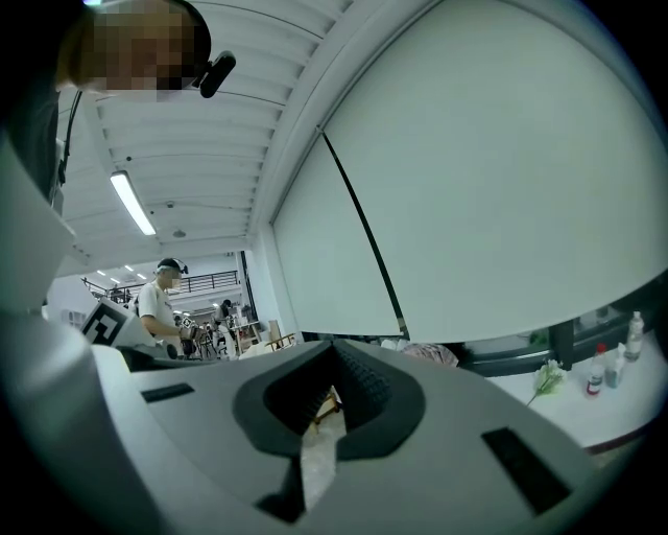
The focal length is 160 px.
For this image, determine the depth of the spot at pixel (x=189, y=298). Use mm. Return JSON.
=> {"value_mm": 4935}
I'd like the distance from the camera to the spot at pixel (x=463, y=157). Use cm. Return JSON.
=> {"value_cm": 50.9}
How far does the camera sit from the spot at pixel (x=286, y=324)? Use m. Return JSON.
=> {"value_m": 2.260}
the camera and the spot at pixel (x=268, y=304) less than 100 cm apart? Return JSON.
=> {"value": false}
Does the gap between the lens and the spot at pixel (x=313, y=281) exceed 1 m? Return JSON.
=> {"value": true}
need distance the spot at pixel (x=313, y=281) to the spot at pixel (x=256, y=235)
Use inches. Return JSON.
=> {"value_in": 74.6}
